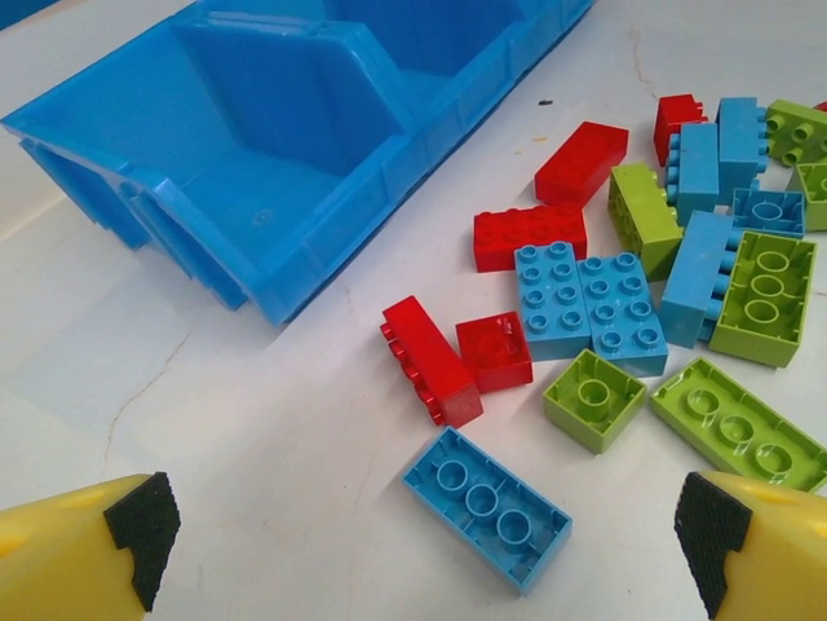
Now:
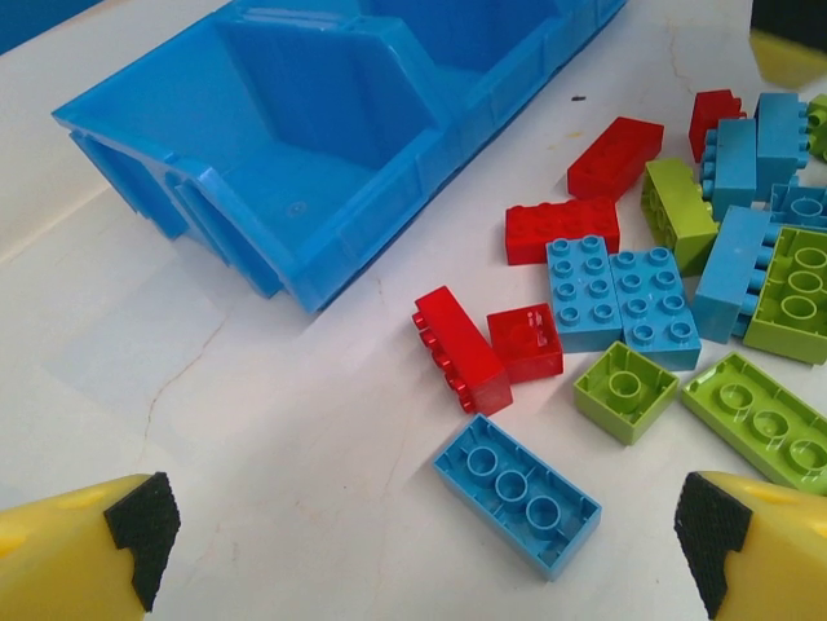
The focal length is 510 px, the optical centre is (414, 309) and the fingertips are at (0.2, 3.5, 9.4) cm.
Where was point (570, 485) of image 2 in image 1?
[540, 498]
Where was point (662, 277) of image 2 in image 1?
[629, 283]
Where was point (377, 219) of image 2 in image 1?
[344, 227]
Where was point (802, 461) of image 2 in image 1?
[767, 465]
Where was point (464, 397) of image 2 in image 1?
[434, 409]
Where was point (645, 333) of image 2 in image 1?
[613, 339]
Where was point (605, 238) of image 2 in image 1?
[573, 244]
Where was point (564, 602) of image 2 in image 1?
[536, 616]
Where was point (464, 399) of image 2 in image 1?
[434, 411]
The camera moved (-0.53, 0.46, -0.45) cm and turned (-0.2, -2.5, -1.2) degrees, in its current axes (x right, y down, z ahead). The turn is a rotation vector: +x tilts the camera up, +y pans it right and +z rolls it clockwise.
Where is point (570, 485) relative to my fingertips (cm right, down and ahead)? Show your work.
Same point in image 1: (540, 498)
Lens distortion: small
With the camera's turn undone = (540, 498) rotated by (0.2, 2.5, 1.2) degrees = (560, 501)
Shift in y = 501 - 485 = 16 px
Pixels from centre = 501 - 309 = 192 px
Depth = (focal length * move down - pixels from centre * move ahead) / shift = (510 * 0.46 - 192 * (-0.45)) / 16 = (234.6 - (-86.4)) / 16 = 321 / 16 = 20.1 cm
Right of the camera = (x - centre x) * depth / focal length = (570 - 414) * 20.1 / 510 = 6.1 cm
Down from the camera = (y - centre y) * depth / focal length = (485 - 309) * 20.1 / 510 = 6.9 cm
Offset = (right, down, depth) - fingertips = (6.1, 6.9, 20.1) - (0.2, 3.5, 9.4) = (5.9, 3.4, 10.7) cm
Between the fingers? no
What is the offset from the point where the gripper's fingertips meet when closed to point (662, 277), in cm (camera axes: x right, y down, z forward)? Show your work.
Same point in image 1: (629, 283)
Lens distortion: small
With the camera's turn undone = (629, 283) rotated by (0.2, 2.5, 1.2) degrees = (656, 286)
Shift in y = 286 - 277 = 9 px, too small to triangulate
Depth by eye ~ 25.3 cm
Right of the camera = (x - centre x) * depth / focal length = (662 - 414) * 25.3 / 510 = 12.3 cm
Down from the camera = (y - centre y) * depth / focal length = (277 - 309) * 25.3 / 510 = -1.6 cm
Offset = (right, down, depth) - fingertips = (12.3, -1.6, 25.3) - (0.2, 3.5, 9.4) = (12.1, -5.1, 15.9) cm
Between the fingers? no
